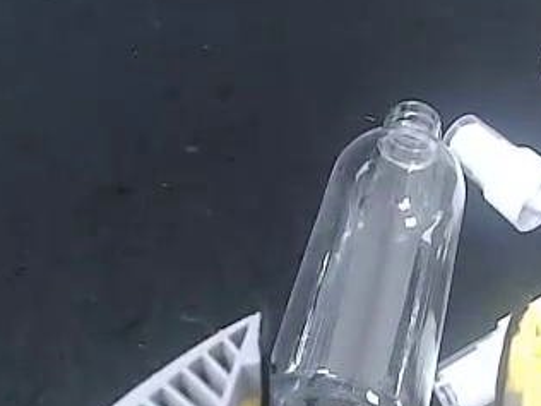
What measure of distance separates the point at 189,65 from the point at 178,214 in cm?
8.7

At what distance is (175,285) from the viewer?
261 millimetres

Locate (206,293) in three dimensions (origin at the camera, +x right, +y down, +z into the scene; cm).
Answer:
(-2.1, 3.0, 25.8)

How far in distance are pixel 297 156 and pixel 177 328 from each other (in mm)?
87

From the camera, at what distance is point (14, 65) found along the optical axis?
34.7cm

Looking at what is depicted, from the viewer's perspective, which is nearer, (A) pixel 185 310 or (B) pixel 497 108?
(A) pixel 185 310

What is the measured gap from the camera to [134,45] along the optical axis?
1.162 feet

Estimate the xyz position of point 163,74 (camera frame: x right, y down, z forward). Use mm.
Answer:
(-45, -54, 340)

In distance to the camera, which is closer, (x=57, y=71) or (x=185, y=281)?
(x=185, y=281)

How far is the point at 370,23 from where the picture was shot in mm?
360

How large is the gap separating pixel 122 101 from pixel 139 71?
0.070ft

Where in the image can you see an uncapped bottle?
(372, 278)

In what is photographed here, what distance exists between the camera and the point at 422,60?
1.114ft

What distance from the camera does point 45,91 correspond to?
334mm

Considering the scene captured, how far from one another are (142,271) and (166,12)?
6.01 inches

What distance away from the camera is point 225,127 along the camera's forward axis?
0.315 metres

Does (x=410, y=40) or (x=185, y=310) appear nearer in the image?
(x=185, y=310)

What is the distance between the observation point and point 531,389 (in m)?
0.111
